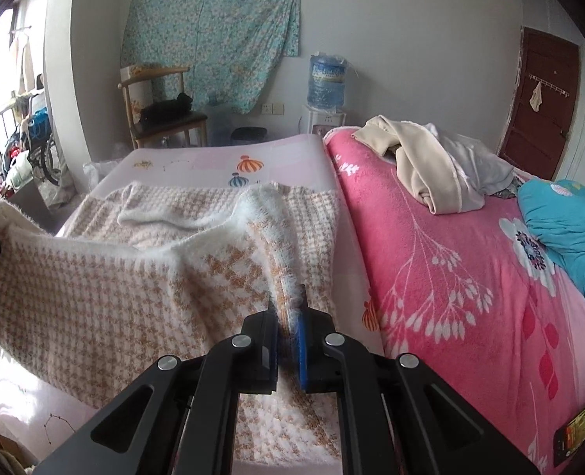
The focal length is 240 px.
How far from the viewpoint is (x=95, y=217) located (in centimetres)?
30.7

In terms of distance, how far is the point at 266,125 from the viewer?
1.642 m

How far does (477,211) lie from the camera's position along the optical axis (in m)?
0.402

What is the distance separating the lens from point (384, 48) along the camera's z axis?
125.2 cm

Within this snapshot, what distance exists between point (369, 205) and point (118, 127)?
176.4 cm

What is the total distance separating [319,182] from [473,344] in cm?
35.4

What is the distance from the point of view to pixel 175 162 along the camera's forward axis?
1.724ft

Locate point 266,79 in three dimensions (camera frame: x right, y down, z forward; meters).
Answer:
(-0.172, -1.076, 1.375)

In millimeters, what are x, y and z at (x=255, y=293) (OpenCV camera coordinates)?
(-19, 30, 125)

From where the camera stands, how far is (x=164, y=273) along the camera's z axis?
0.125 m

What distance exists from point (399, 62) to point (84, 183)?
7.929 ft

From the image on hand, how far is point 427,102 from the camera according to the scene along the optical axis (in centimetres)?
152.1

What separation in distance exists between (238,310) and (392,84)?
1954 millimetres

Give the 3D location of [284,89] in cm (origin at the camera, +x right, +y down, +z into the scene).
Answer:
(-5.0, -105.0, 147.6)

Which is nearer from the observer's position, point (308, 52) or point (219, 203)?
point (219, 203)

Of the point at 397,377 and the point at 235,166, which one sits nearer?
the point at 397,377

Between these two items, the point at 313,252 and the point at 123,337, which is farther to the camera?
the point at 313,252

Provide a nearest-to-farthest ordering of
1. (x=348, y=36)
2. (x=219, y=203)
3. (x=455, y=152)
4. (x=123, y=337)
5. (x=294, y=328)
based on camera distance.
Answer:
1. (x=294, y=328)
2. (x=123, y=337)
3. (x=219, y=203)
4. (x=455, y=152)
5. (x=348, y=36)

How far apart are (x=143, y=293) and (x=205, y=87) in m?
1.735

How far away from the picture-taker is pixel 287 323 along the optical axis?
0.289ft

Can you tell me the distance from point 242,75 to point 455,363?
179.9 centimetres

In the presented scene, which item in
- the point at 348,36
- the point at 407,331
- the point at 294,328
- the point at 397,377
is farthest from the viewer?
the point at 348,36

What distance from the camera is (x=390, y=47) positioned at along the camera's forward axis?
48.75 inches
